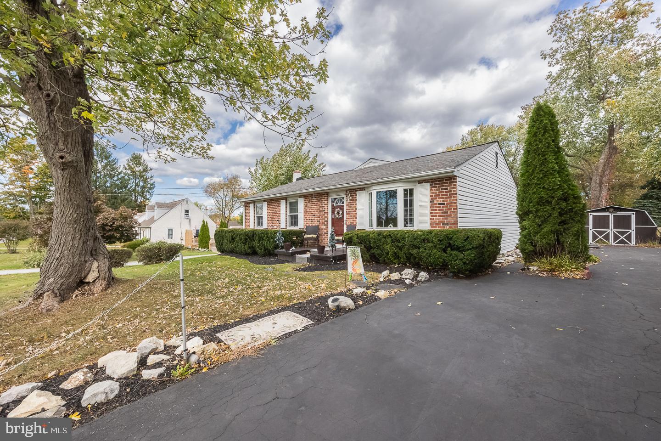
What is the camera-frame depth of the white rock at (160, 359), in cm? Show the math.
Edges: (146, 364), (171, 357)
Physical span across the view ≈ 27.4 cm
Span in the image = √((171 - 146)² + (364 - 357)²) = 26 px
Focal length ≈ 240 px
Distance = focal length · physical span / span in the image = 240 · 27.4 / 26 = 252.9 cm
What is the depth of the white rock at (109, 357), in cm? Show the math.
Edges: (98, 366), (125, 350)
Physical span across the view ≈ 33.1 cm
Span in the image = √((125 - 98)² + (366 - 350)²) = 31 px
Distance = focal length · physical span / span in the image = 240 · 33.1 / 31 = 256.3 cm
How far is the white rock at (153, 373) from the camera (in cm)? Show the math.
Edges: (141, 373), (165, 370)
Physical span across the view ≈ 23.7 cm
Span in the image = √((165 - 141)² + (373 - 370)²) = 24 px
Distance = focal length · physical span / span in the image = 240 · 23.7 / 24 = 237.0 cm
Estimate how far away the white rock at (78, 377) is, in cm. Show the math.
Edges: (60, 387), (91, 372)
Physical span across the view ≈ 32.7 cm
Span in the image = √((91 - 60)² + (387 - 372)²) = 34 px
Distance = focal length · physical span / span in the image = 240 · 32.7 / 34 = 230.8 cm
